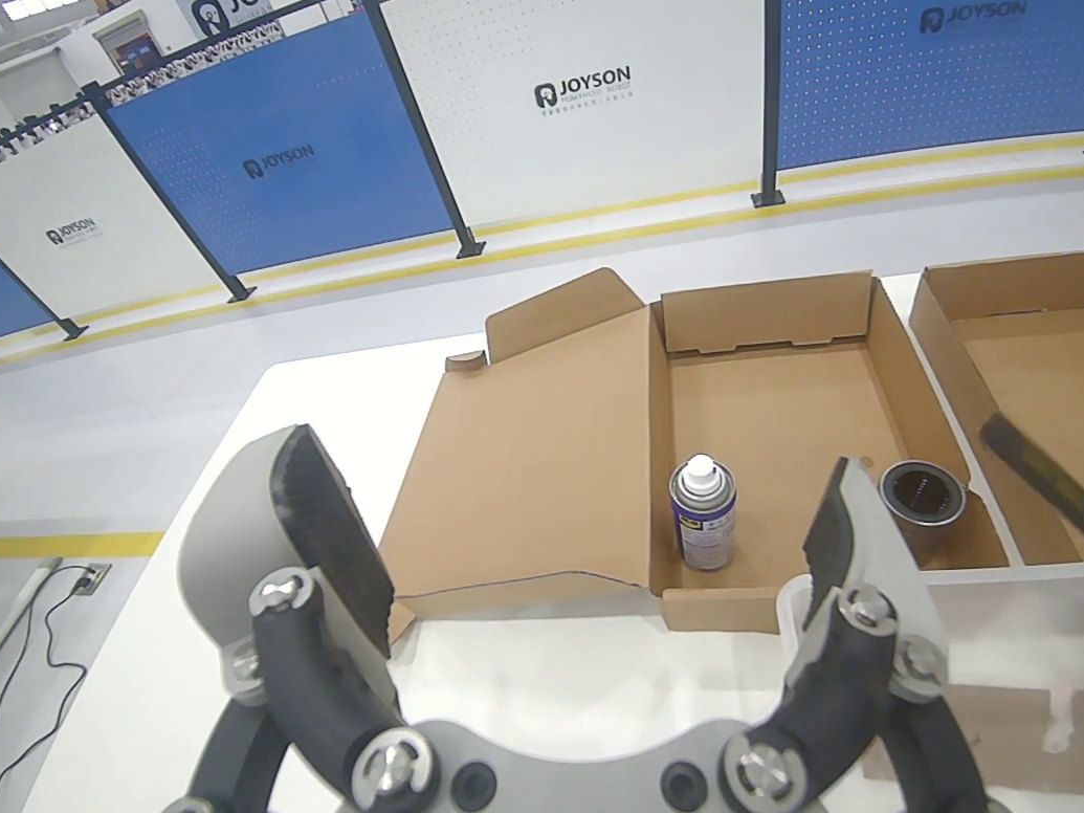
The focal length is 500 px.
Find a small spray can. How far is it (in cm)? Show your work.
Position in the image: (707, 518)
Edges: (671, 512), (736, 512)
Span in the image = 736 − 671 = 65 px
Physical span ≈ 4.3 cm
Depth = focal length × physical span ÷ span in the image = 500 × 4.3 ÷ 65 = 33.1 cm
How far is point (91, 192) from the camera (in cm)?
245.1
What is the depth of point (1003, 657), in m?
0.309
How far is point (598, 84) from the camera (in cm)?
201.8
